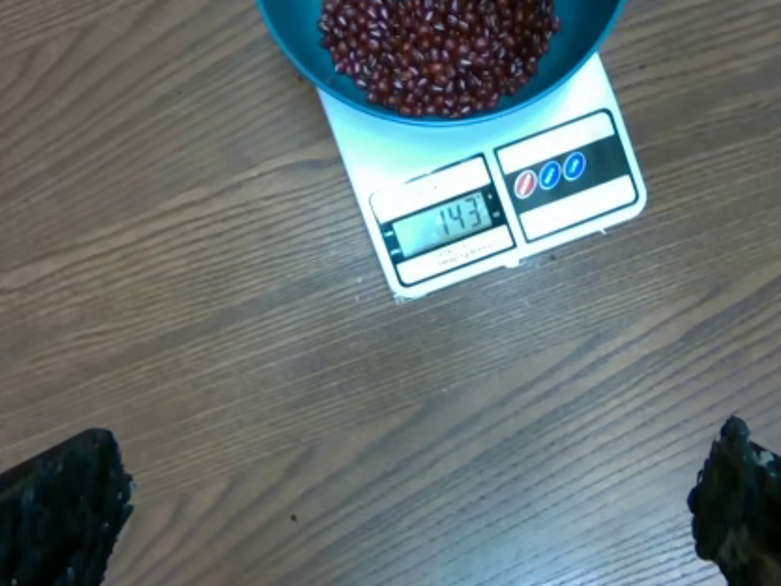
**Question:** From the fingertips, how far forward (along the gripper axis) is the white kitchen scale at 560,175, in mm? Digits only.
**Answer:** 251

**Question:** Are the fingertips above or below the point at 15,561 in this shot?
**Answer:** above

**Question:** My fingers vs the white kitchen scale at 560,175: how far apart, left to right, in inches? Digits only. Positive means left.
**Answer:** -3

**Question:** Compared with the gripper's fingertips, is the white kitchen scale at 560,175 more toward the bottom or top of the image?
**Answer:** top

